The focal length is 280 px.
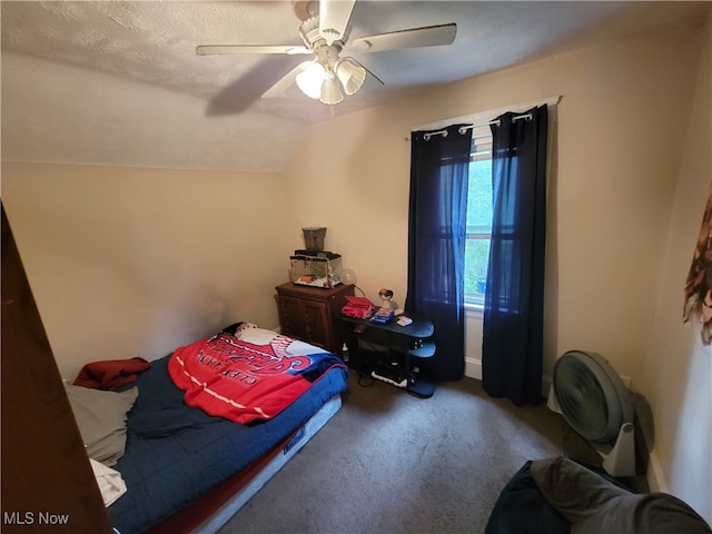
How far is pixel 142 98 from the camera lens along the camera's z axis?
1815 millimetres

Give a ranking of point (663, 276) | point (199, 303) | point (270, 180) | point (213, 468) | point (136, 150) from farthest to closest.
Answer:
1. point (270, 180)
2. point (199, 303)
3. point (136, 150)
4. point (663, 276)
5. point (213, 468)

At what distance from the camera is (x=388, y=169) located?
250 centimetres

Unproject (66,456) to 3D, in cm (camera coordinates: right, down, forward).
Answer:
(-52, 34, 51)

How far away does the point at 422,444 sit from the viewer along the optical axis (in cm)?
184

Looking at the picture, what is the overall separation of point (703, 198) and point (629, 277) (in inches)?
24.6

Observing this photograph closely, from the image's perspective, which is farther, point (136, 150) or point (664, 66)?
point (136, 150)

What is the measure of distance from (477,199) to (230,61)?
1.84 meters

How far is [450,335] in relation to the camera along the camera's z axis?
2.35 metres

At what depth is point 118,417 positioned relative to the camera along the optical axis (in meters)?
1.66

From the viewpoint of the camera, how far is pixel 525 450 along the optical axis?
1748 millimetres

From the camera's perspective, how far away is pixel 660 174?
1593mm

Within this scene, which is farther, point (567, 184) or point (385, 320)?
point (385, 320)

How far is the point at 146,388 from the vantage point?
2006mm

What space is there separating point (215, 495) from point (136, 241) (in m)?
1.90

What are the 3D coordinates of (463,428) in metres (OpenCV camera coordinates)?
(0.74, 1.11, 1.94)

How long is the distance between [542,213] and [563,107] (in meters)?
0.66

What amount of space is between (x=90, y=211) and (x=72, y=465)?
218cm

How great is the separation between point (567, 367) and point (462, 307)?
0.77 metres

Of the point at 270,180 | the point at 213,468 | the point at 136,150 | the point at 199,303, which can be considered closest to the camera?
the point at 213,468

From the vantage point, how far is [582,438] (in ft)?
5.92

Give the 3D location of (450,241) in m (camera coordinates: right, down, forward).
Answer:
(0.74, -0.20, 2.23)

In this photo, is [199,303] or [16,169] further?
[199,303]
